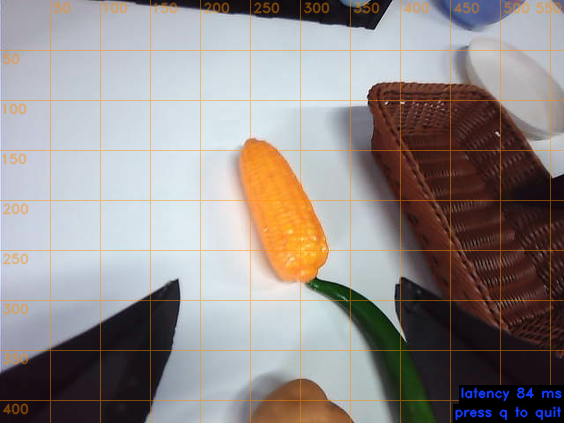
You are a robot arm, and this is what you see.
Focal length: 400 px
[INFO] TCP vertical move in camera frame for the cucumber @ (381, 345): down
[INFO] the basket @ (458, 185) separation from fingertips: 36.6 cm
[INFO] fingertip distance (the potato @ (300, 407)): 13.0 cm
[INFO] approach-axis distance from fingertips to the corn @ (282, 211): 17.5 cm
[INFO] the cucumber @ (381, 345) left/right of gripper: right
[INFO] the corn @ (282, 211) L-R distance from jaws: 0.5 cm left
